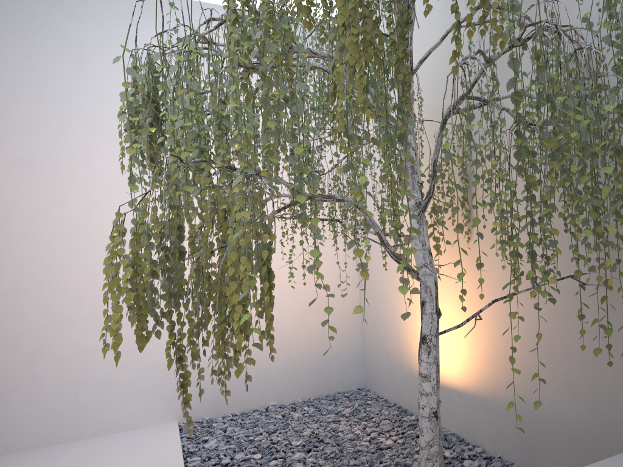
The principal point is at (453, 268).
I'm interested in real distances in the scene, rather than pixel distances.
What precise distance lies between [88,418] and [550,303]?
3341 millimetres

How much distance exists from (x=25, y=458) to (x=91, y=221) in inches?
62.3

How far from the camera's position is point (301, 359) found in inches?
170

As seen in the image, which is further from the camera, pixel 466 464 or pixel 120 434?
pixel 120 434

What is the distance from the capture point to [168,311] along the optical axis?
148 cm

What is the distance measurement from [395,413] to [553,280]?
2.69m

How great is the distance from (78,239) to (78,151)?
615 millimetres

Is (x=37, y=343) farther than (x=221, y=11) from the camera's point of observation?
No

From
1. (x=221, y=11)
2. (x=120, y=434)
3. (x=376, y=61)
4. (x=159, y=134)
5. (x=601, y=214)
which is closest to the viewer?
(x=376, y=61)

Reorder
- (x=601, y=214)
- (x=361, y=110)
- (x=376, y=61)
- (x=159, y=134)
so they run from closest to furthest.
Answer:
(x=361, y=110)
(x=376, y=61)
(x=601, y=214)
(x=159, y=134)

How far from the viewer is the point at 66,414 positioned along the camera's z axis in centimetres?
351

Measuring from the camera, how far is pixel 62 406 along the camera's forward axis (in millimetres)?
3500

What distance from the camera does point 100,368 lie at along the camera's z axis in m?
3.61

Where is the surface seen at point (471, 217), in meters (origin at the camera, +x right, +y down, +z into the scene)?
(0.09, -0.28, 2.89)

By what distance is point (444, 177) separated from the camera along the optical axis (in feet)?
4.75

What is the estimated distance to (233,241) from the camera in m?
1.33

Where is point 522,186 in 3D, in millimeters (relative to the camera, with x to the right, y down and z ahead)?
(317, -394, 2482)

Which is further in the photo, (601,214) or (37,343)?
(37,343)

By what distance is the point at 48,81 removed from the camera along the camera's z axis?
3485 millimetres

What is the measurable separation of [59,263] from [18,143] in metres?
0.83

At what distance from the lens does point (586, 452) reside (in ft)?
7.22

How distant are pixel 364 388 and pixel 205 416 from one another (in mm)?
1265

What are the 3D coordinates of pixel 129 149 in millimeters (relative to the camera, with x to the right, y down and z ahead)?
(-827, -298, 1290)
